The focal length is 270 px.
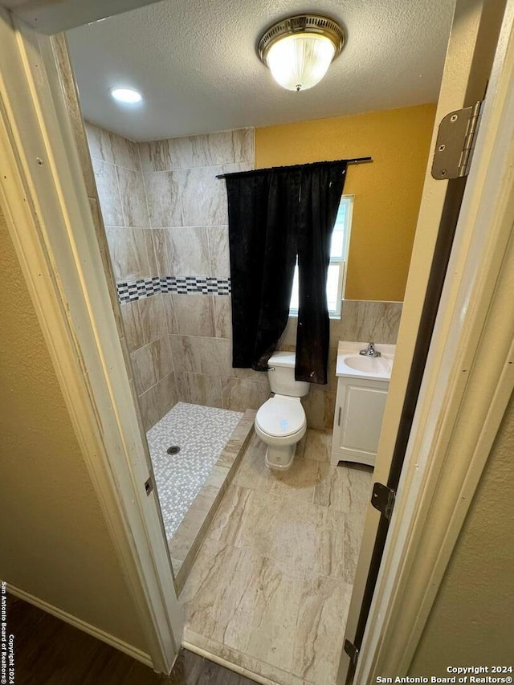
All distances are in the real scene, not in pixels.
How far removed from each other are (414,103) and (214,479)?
265 centimetres

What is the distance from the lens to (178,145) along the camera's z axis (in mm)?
1987

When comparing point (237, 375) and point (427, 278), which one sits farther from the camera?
point (237, 375)

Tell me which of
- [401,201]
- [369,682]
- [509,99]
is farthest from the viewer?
[401,201]

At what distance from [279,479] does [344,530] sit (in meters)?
0.51

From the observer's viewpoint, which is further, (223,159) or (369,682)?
(223,159)

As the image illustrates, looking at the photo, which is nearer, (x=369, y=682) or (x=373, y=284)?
(x=369, y=682)

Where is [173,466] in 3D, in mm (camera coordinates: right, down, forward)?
(-639, 948, 2023)

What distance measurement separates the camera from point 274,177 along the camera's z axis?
1849 mm

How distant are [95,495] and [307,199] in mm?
1937

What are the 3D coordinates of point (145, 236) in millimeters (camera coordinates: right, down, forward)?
(-929, -886, 2219)

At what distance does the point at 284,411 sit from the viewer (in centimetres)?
203

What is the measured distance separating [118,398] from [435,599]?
2.78 ft

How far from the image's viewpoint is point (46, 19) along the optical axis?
0.43 metres

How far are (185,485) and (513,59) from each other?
7.20 ft

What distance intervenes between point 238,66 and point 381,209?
3.80 feet

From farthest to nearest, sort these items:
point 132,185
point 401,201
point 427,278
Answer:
point 132,185
point 401,201
point 427,278

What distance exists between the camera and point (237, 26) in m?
0.98

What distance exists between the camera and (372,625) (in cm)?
75

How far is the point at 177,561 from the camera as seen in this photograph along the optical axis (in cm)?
136

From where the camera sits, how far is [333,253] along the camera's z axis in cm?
199

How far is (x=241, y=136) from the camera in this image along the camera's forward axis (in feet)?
6.09

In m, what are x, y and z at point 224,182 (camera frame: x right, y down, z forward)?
(-0.24, -1.20, 1.99)
